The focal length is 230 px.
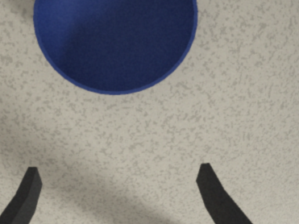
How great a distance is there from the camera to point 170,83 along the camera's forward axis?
0.211 metres

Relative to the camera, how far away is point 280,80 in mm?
233

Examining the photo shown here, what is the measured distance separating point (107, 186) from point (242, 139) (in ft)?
0.569

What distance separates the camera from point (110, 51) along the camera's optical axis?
0.597 ft

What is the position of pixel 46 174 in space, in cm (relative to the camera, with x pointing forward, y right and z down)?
(23.9, -11.8, 7.3)

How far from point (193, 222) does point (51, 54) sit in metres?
0.324

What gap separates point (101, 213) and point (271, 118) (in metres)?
0.255

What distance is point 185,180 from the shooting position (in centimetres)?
28.1

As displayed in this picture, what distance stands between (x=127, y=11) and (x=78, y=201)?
231 mm

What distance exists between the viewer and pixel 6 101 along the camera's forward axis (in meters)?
0.188

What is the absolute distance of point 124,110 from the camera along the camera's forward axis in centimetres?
21.6

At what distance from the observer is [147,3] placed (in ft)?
0.551

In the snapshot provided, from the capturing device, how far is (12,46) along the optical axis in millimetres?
165

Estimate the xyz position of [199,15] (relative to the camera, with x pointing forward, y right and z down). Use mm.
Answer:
(184, 45, -84)

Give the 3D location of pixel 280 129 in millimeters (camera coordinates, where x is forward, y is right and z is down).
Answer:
(271, 176, 22)

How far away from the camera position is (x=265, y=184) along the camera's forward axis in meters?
0.328
